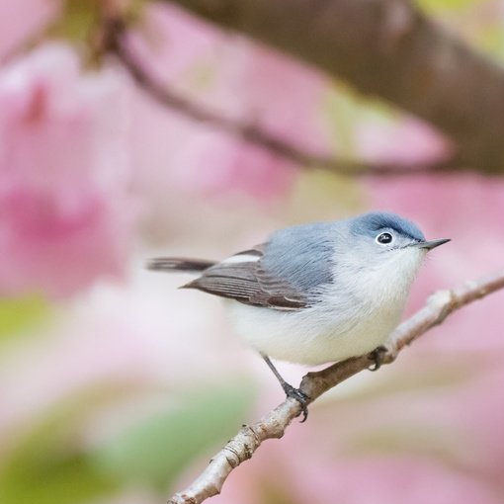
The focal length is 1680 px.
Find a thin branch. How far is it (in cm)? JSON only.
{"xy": [240, 126], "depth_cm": 65.5}
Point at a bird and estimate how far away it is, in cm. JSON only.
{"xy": [315, 289], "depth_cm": 48.7}
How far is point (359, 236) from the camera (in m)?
0.479
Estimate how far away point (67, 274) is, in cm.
68.5
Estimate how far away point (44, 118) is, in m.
0.628
